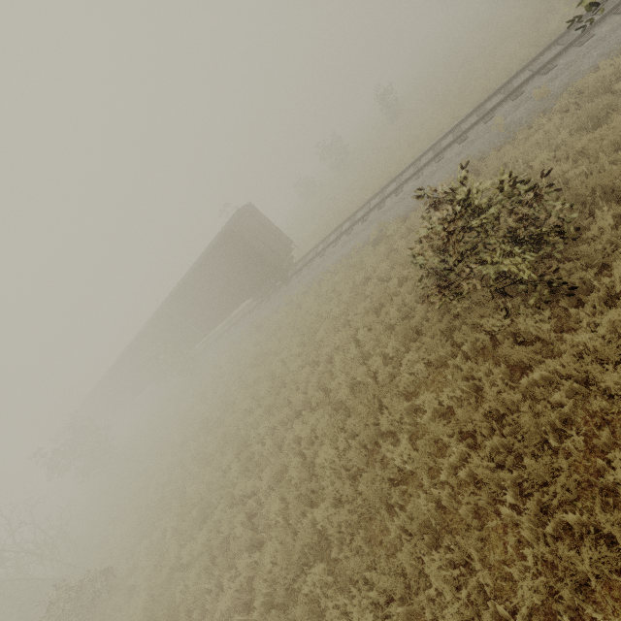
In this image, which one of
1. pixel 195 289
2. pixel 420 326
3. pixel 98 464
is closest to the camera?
pixel 420 326

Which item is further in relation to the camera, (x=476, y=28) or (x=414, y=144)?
(x=476, y=28)

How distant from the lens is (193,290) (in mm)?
20531

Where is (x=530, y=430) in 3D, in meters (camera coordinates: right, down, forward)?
(3.32, 1.81, 4.68)

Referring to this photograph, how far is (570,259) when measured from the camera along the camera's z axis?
6117 mm

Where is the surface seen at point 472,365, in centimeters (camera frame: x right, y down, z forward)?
(311, 106, 598)

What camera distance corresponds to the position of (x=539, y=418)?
4496mm

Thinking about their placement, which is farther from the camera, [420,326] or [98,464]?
[98,464]

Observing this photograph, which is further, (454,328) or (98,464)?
(98,464)

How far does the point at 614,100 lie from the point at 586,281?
20.4ft

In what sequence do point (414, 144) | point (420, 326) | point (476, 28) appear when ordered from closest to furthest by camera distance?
point (420, 326) → point (414, 144) → point (476, 28)

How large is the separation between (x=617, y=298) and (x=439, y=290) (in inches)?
116

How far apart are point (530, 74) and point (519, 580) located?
14867 mm

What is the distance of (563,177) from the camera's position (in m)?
7.67

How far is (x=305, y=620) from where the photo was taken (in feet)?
17.0

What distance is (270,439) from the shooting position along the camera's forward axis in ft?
34.1

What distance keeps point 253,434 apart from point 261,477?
220 cm

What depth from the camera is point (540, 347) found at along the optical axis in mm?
5621

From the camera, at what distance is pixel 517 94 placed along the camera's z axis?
37.1 ft

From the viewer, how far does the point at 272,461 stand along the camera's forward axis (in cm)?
919

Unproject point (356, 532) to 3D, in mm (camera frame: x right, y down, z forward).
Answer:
(866, 4167, 5836)

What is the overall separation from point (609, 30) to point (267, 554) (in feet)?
57.0
